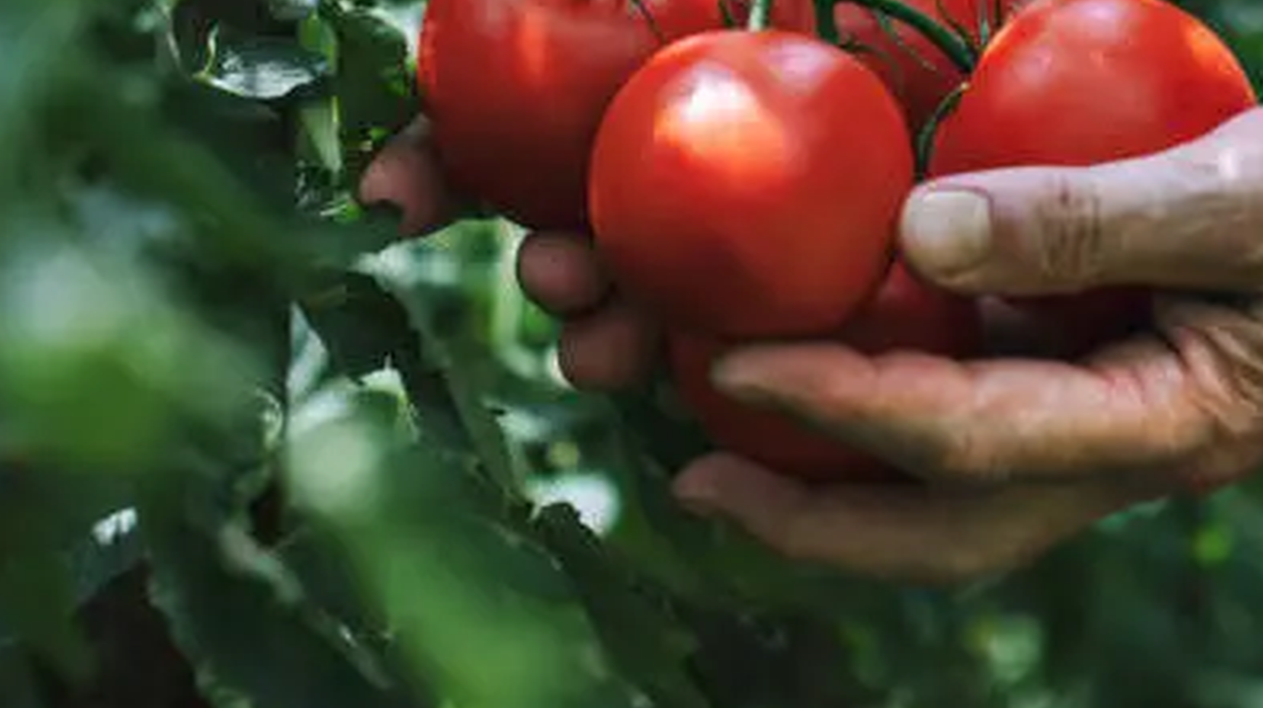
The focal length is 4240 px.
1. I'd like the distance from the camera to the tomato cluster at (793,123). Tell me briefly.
Close to 81.7 cm.
